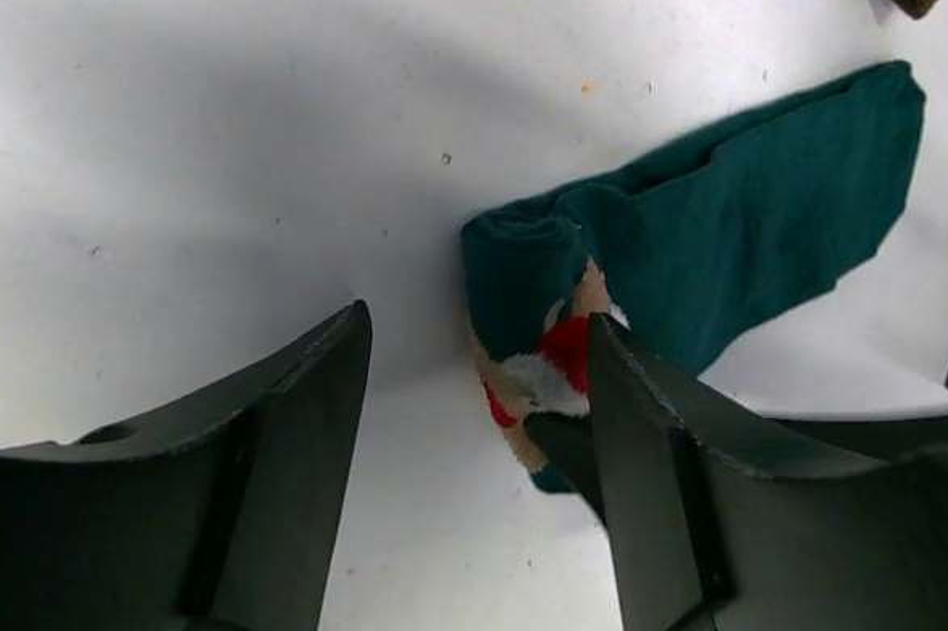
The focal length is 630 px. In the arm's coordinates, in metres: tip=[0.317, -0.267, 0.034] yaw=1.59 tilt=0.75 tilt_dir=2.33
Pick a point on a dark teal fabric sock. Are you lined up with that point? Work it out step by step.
Dark teal fabric sock: at (735, 223)
Spot straight below the gripper: (434, 289)
Error right in the picture ≈ 0.110 m
Error up in the picture ≈ -0.001 m
Picture right, in the arm's axes = (cos(yaw), sin(yaw)) = (cos(1.59), sin(1.59)) = (-0.019, 1.000)
Picture up, in the arm's axes = (-sin(yaw), cos(yaw)) = (-1.000, -0.019)
Move = error right × picture right + error up × picture up = 0.110 × (-0.019, 1.000) + (-0.001) × (-1.000, -0.019) = (-0.001, 0.110) m
New position = tip + move = (0.317, -0.267) + (-0.001, 0.110) = (0.316, -0.157) m
Length of the move = √((-0.001)² + 0.110²) = 0.110 m
Lined up (within 0.02 m)? 0.110 ≥ 0.02, so no
